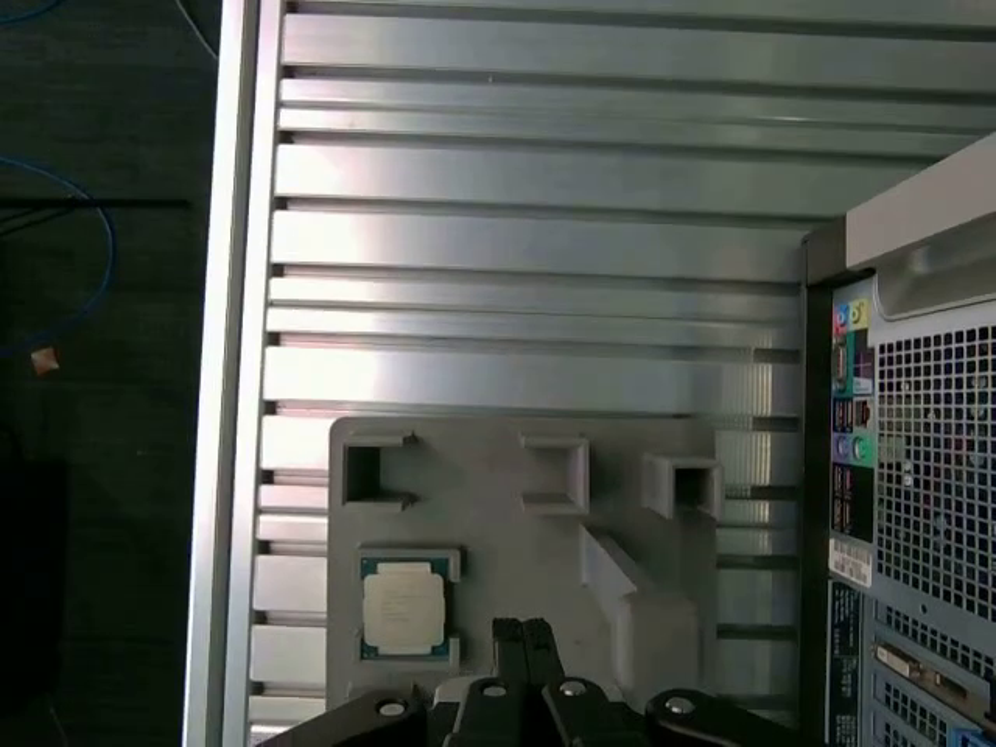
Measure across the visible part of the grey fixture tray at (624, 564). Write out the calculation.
True size: about 21.7 cm
Opposite edges: (329, 560), (715, 562)
Apparent size = sqrt((715 - 329)^2 + (562 - 560)^2) = 386 px
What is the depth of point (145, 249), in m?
1.208
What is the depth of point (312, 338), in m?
0.357
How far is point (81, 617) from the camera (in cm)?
117.4
